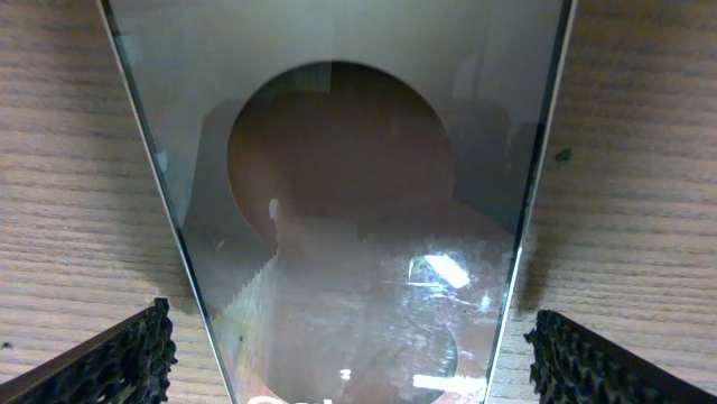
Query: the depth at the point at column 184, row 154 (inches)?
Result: around 3.1 inches
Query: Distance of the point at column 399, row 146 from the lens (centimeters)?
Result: around 7.7 centimeters
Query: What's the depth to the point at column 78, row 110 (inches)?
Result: around 3.1 inches
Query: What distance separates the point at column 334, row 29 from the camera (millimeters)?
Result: around 67 millimeters
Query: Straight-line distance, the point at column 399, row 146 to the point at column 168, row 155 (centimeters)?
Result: around 5.1 centimeters
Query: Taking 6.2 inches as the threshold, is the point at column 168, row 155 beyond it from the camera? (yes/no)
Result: no
